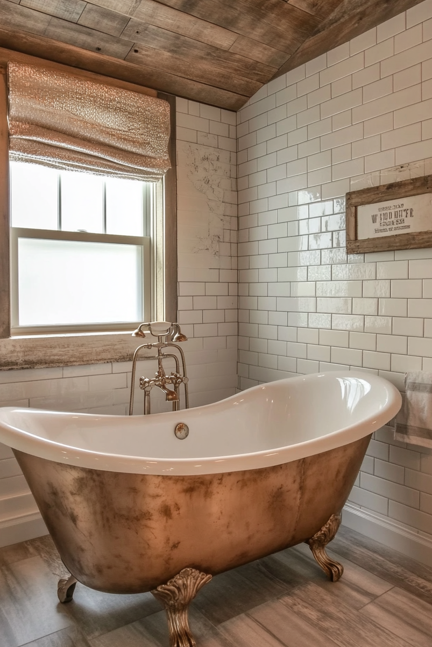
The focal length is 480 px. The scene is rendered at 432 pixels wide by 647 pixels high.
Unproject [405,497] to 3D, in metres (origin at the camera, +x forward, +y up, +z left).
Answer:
(2.29, -0.84, -0.91)

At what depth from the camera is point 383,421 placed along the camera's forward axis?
1878 mm

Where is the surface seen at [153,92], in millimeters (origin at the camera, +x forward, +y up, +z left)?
(2876, 1380, 377)

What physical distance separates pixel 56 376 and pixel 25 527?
0.78m

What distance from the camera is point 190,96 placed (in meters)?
3.00

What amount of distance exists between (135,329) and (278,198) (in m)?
1.20

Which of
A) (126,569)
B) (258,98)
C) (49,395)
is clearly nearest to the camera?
(126,569)

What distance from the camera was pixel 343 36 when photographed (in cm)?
252

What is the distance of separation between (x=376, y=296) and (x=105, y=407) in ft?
5.23

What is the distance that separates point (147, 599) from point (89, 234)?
6.20 ft

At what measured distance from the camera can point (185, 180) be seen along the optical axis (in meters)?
3.04

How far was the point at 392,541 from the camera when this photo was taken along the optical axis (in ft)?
7.63

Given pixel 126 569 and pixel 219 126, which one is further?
pixel 219 126

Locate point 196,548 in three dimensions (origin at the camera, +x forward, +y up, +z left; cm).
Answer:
(161, -76, 7)

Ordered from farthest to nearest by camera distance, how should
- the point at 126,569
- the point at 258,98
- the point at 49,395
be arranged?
the point at 258,98 → the point at 49,395 → the point at 126,569

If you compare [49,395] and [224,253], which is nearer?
[49,395]

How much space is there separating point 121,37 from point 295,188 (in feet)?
4.02

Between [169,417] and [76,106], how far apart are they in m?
1.69

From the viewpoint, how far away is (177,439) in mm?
2302

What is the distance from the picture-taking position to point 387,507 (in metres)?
2.37

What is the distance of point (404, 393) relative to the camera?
224cm

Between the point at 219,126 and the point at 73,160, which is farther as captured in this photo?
the point at 219,126

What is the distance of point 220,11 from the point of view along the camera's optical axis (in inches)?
96.3
